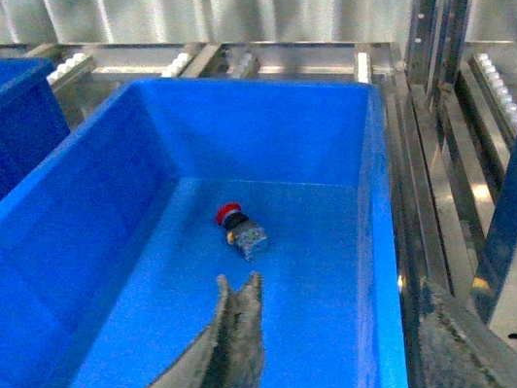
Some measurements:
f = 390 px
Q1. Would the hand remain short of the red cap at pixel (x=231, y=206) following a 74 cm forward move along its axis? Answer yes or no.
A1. No

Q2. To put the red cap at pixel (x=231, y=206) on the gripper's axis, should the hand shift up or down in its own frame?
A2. The gripper should go down.

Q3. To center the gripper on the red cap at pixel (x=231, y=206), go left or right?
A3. My answer: left.

